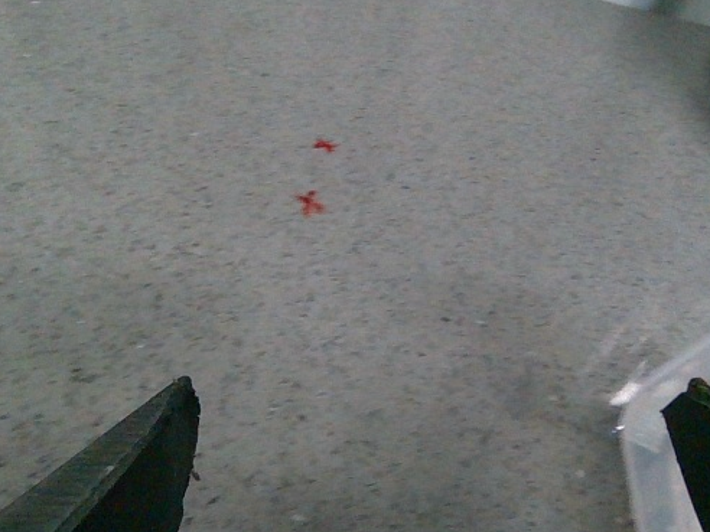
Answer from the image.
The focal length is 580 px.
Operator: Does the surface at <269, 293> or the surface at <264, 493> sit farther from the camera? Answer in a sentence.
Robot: In terms of distance to the camera, between the surface at <269, 293> and the surface at <264, 493> the larger belongs to the surface at <269, 293>.
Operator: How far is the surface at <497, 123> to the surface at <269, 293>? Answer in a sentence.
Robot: The surface at <269, 293> lies at a distance from the surface at <497, 123> of about 200 mm.
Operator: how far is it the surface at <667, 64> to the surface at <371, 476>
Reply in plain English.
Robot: Straight-line distance, the surface at <667, 64> to the surface at <371, 476>: 438 mm.
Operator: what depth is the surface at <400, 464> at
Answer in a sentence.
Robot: The camera is separated from the surface at <400, 464> by 199 mm.
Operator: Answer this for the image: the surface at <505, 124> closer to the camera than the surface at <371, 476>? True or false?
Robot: false
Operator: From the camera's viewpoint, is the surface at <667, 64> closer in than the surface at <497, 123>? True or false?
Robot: false
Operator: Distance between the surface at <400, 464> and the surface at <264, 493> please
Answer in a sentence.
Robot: In the real scene, the surface at <400, 464> and the surface at <264, 493> are separated by 47 mm, point to point.
